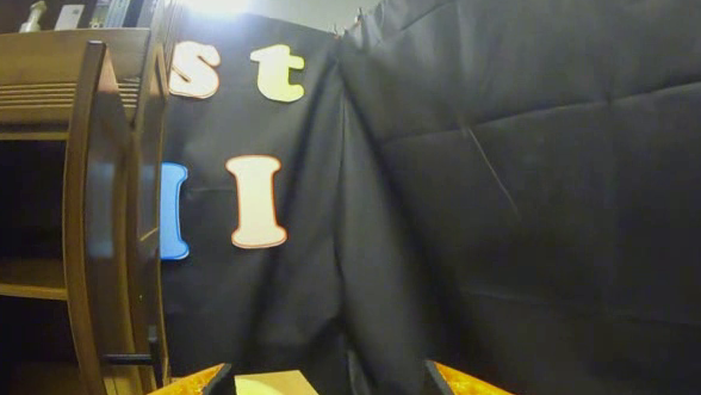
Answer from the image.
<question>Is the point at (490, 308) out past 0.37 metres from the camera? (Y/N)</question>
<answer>Y</answer>
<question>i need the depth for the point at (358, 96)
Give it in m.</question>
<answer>1.225</answer>
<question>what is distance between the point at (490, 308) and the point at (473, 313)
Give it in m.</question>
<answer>0.050</answer>
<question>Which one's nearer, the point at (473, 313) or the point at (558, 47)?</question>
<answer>point at (558, 47)</answer>
